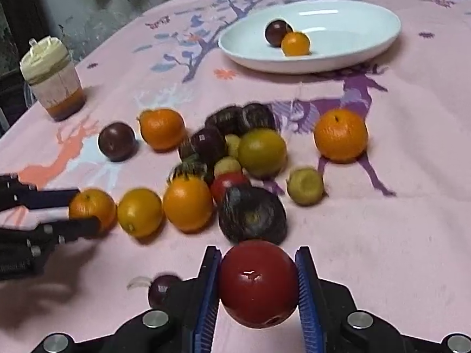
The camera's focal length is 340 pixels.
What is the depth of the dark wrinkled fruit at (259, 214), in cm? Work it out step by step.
Real size ≈ 4.3 cm
Edge pixels: (218, 213), (285, 215)
Size in pixels = √((285 - 218)² + (215 - 213)²) = 67 px
Depth = focal length × real size / size in pixels = 340 × 4.3 / 67 = 21.8 cm
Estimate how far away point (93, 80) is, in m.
0.536
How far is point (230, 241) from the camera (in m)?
0.220
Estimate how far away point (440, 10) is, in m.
0.478
